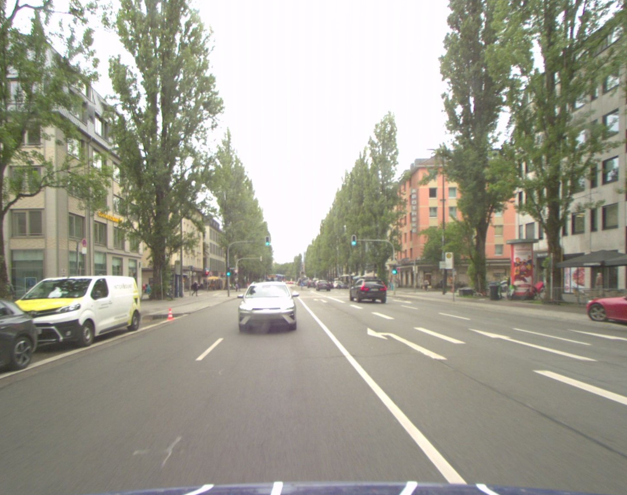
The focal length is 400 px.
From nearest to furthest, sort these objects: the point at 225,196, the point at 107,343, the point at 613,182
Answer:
the point at 107,343 < the point at 613,182 < the point at 225,196

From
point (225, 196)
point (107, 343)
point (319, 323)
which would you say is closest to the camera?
point (107, 343)

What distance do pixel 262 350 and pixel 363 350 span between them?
7.89 feet

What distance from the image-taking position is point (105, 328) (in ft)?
33.6

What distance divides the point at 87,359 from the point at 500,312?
59.0ft

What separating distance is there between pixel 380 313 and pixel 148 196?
1861 cm

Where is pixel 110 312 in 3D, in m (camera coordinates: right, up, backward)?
(-5.85, -1.85, -10.67)

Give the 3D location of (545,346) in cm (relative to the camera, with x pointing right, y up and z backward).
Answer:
(552, -244, -993)

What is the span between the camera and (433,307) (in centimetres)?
2306

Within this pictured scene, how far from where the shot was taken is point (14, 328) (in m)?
6.72

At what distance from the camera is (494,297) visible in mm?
28595

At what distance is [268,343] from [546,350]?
21.6ft

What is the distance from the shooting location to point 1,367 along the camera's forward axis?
20.3 ft

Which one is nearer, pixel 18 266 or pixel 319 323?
pixel 319 323

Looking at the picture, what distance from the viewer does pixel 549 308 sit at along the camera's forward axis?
68.4ft

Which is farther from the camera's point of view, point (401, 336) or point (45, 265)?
point (45, 265)

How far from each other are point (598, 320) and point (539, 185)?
10622 mm

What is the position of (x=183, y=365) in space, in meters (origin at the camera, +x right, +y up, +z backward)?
(-2.68, -2.40, -7.62)

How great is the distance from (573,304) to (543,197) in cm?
629

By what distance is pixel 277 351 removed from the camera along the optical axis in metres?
9.17

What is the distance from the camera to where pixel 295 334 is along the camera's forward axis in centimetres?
1188

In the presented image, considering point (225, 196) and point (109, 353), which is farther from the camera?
point (225, 196)

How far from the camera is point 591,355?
8795 millimetres
